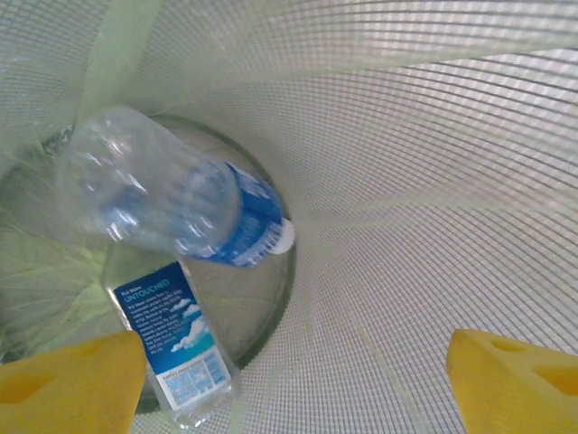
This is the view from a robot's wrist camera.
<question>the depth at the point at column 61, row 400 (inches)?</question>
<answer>2.5in</answer>
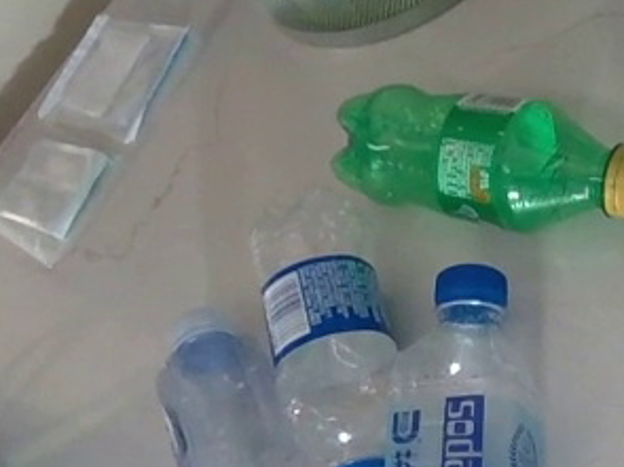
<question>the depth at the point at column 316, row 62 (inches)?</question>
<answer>21.1in</answer>
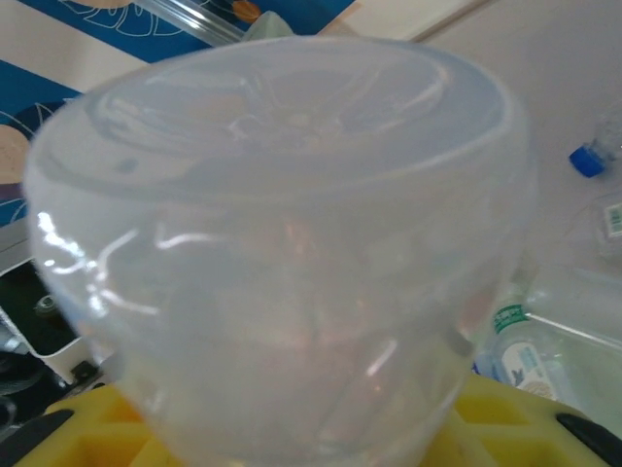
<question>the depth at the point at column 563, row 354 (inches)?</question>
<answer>12.8in</answer>
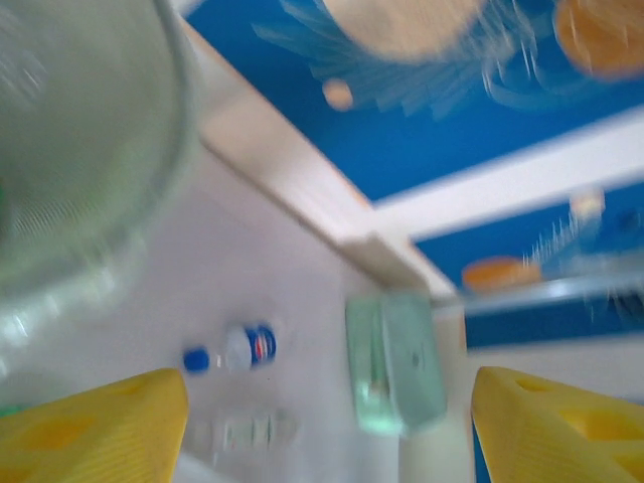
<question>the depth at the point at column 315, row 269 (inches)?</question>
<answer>29.2in</answer>
